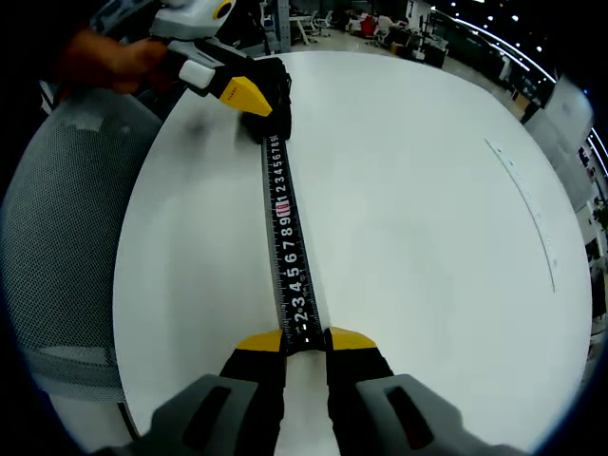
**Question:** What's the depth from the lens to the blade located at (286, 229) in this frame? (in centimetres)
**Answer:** About 15 centimetres

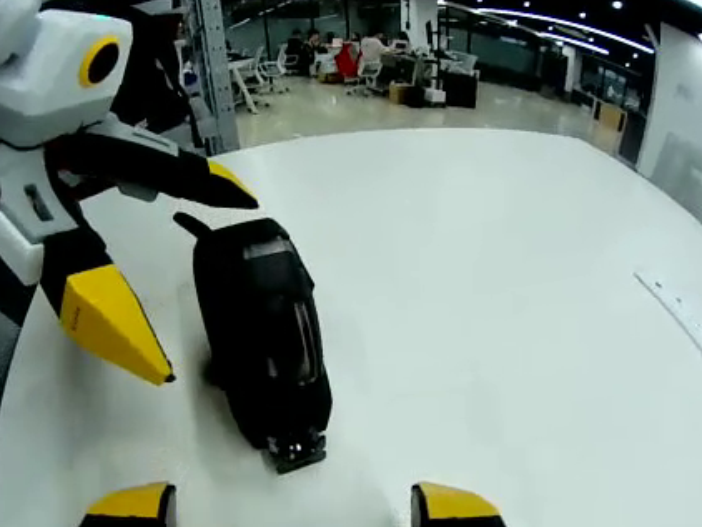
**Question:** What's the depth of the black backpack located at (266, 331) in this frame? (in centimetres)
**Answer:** About 13 centimetres

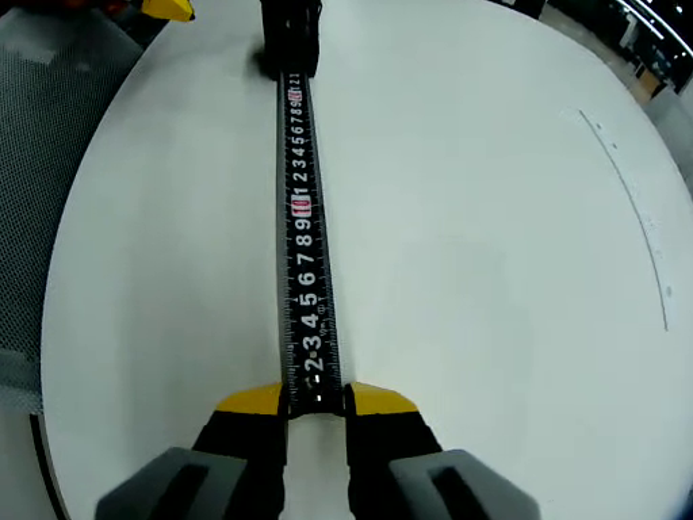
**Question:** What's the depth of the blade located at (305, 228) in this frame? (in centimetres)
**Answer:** About 14 centimetres

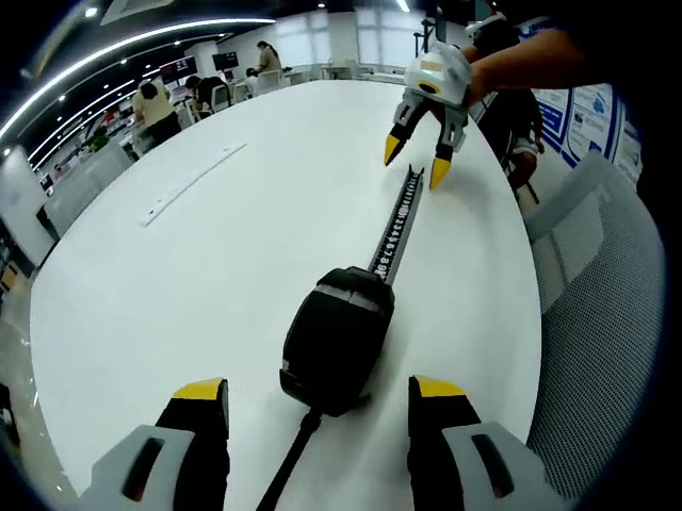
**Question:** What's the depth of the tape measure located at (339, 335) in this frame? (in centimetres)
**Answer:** About 10 centimetres

